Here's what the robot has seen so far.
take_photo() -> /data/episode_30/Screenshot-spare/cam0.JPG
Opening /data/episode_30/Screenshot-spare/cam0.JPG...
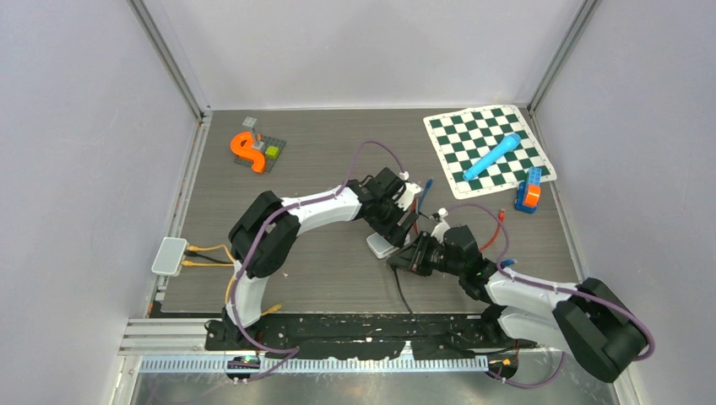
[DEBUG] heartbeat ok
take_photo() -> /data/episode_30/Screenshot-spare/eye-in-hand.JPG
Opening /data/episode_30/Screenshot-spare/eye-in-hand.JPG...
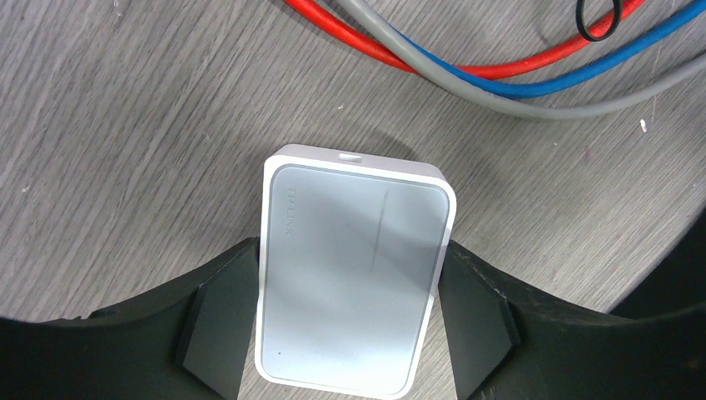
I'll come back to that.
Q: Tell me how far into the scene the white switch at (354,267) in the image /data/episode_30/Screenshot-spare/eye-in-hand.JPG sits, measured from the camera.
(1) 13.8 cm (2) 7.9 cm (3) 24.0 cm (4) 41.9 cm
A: 1
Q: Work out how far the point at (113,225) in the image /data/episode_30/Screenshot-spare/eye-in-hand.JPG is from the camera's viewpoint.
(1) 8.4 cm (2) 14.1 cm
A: 2
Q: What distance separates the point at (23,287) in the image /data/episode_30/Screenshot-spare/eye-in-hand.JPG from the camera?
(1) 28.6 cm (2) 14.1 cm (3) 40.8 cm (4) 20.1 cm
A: 2
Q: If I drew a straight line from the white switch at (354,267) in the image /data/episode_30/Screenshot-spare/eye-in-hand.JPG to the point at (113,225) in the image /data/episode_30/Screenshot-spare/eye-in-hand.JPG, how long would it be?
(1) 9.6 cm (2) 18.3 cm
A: 1
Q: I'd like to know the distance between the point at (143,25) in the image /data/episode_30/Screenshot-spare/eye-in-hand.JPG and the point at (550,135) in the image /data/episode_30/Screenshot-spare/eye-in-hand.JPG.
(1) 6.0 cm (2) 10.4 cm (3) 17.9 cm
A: 3
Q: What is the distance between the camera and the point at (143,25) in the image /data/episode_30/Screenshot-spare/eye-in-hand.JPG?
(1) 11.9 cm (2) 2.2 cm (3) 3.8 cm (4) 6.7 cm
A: 1
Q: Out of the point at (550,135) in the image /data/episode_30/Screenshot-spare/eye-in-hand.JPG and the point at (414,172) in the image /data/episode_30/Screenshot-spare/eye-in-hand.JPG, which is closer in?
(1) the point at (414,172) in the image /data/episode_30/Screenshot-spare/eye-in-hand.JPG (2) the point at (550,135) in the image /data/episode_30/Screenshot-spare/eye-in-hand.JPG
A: 1
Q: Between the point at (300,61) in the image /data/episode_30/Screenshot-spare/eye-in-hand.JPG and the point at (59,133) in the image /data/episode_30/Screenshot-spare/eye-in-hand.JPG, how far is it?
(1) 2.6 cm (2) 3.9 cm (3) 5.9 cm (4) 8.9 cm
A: 4
